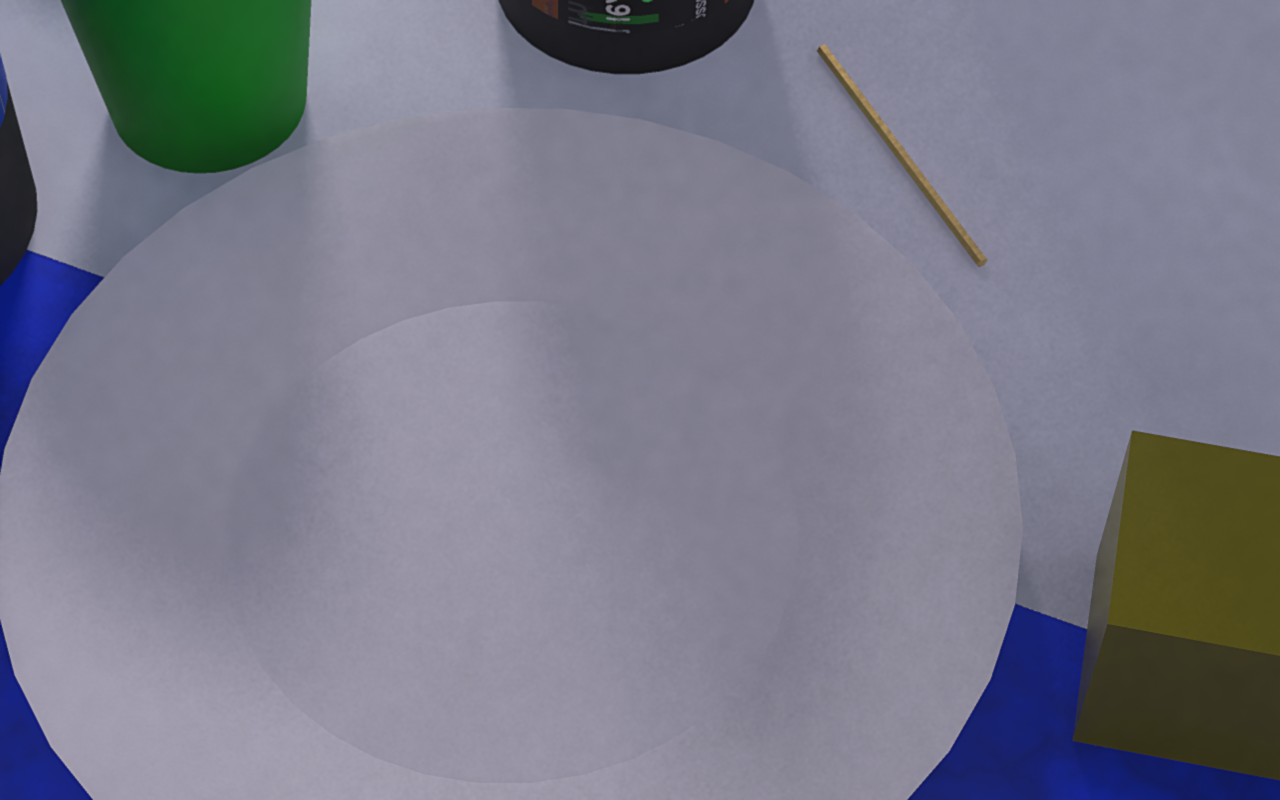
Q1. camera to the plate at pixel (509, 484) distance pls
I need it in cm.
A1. 58.3 centimetres.

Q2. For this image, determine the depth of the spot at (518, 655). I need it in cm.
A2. 55.8 centimetres.

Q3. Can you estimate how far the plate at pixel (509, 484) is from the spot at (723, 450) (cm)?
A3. 4.9 centimetres.

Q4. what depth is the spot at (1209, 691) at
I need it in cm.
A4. 52.5 centimetres.

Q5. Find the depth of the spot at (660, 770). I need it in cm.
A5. 53.9 centimetres.

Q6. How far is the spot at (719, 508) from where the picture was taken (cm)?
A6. 58.0 centimetres.

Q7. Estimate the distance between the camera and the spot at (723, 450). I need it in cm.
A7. 58.9 centimetres.

